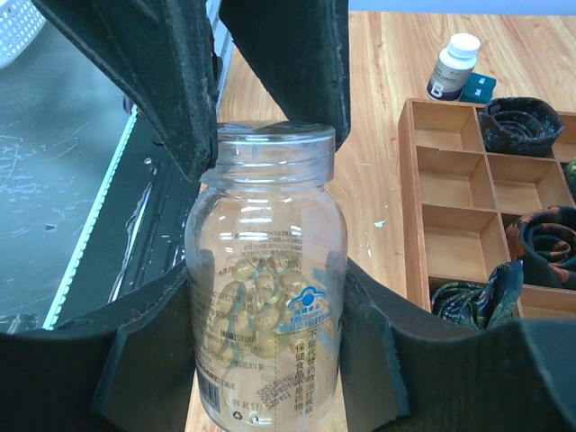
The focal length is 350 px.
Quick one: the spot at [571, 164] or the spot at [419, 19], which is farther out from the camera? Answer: the spot at [419, 19]
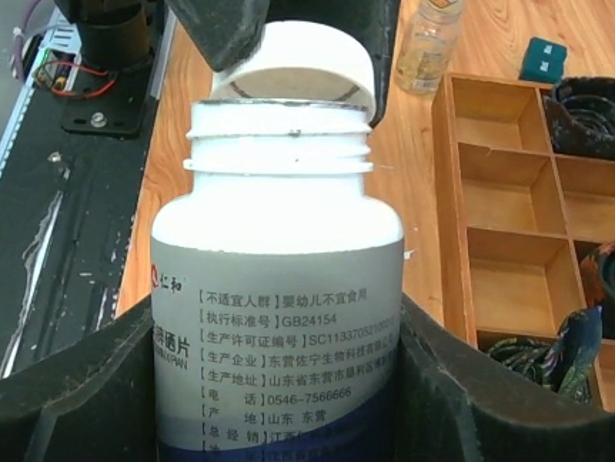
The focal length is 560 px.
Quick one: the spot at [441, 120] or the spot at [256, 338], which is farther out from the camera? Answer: the spot at [441, 120]
